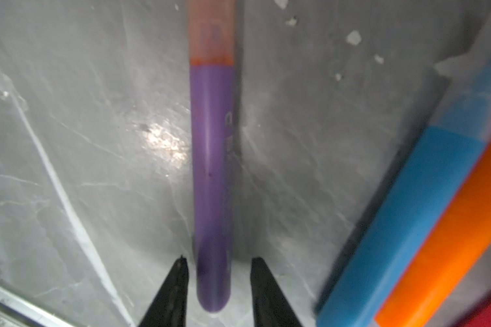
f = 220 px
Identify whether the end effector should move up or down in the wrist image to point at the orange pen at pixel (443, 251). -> up
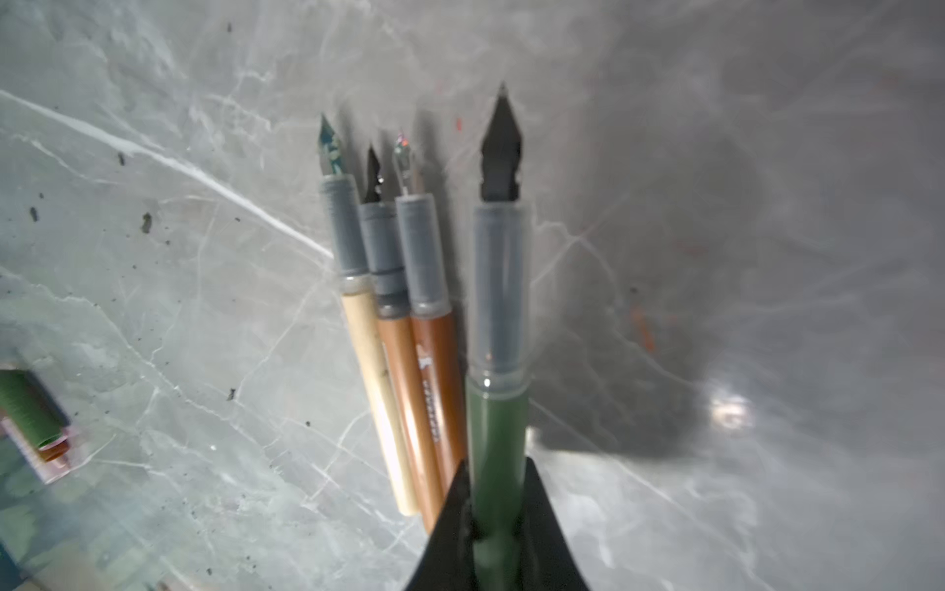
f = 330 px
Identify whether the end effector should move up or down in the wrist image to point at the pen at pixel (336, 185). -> up
